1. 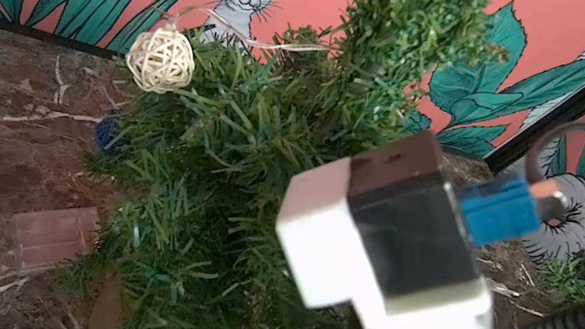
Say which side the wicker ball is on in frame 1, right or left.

Left

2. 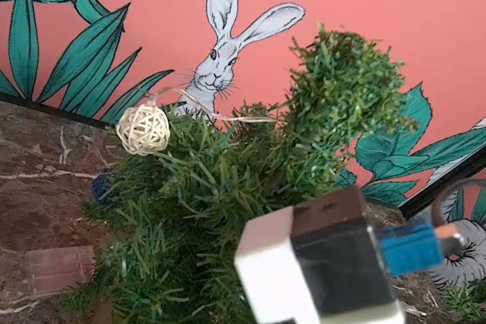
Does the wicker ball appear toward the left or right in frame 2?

Left

